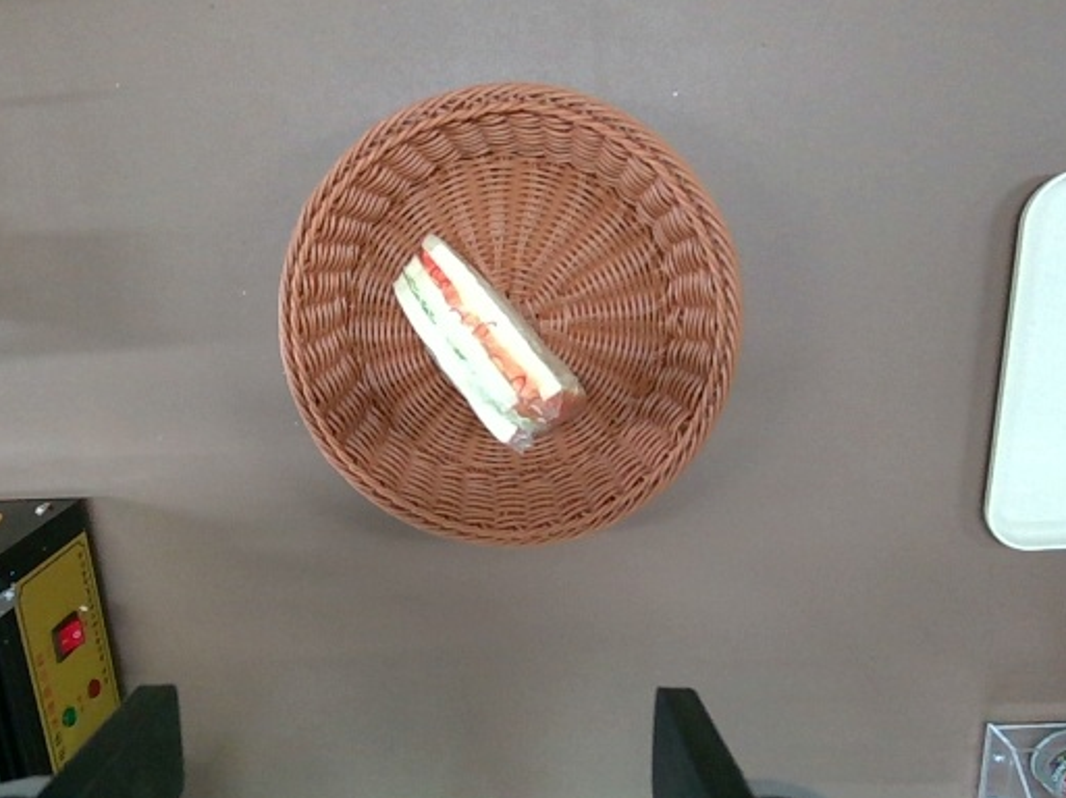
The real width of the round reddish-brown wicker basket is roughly 0.290 m.
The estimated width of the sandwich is 0.056 m.
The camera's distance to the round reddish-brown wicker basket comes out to 0.515 m.
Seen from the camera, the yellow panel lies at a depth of 0.562 m.
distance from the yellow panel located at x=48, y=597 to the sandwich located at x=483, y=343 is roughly 0.359 m
